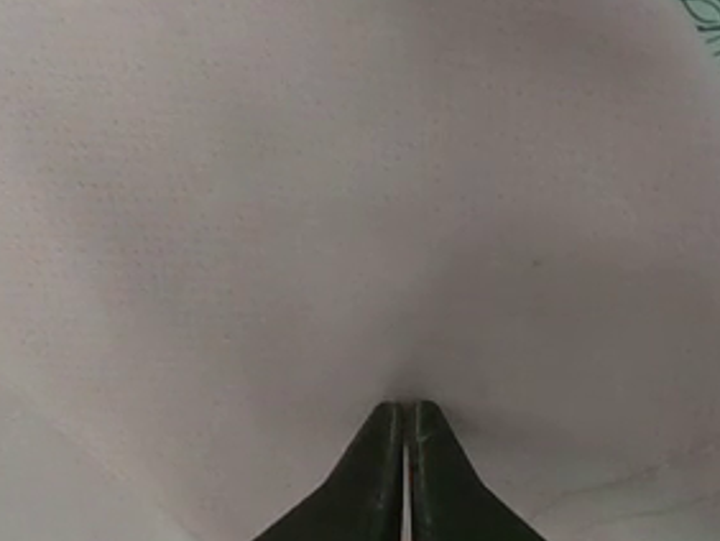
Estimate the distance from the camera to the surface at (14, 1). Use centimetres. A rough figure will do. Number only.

13

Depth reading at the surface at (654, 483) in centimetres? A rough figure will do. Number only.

15

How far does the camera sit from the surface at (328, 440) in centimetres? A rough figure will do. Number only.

15

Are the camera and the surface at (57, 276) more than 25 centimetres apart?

no

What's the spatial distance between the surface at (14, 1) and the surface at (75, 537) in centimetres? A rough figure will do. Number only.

9

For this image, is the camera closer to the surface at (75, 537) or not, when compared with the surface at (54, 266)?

no

